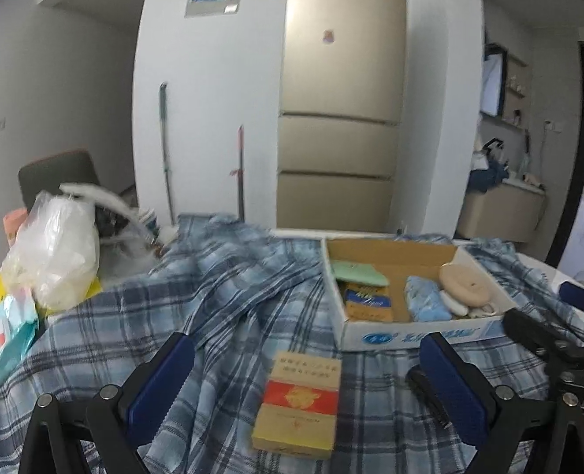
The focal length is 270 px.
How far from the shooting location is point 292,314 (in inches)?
11.38

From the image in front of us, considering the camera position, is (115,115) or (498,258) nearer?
(498,258)

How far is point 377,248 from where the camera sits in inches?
15.56

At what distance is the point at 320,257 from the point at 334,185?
787 mm

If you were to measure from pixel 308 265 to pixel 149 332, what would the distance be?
0.232 meters

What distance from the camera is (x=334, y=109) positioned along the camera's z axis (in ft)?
3.298

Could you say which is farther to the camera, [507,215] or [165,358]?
[507,215]

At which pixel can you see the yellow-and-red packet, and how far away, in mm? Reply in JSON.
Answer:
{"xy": [298, 403], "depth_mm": 169}

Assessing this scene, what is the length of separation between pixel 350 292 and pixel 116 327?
24.9 centimetres

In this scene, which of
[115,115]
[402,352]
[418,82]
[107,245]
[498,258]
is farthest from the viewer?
[115,115]

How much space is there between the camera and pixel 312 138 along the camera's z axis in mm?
1057

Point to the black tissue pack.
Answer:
(427, 392)

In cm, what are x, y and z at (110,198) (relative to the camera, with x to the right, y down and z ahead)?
(-27.6, -6.3, 34.2)

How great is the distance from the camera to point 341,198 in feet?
3.840

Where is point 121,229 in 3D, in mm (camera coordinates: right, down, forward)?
(-256, -15, 349)

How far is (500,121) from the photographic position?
1448 mm

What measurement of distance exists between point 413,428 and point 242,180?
1.259 meters

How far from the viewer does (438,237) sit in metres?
0.524

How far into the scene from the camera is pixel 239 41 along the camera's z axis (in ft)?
4.116
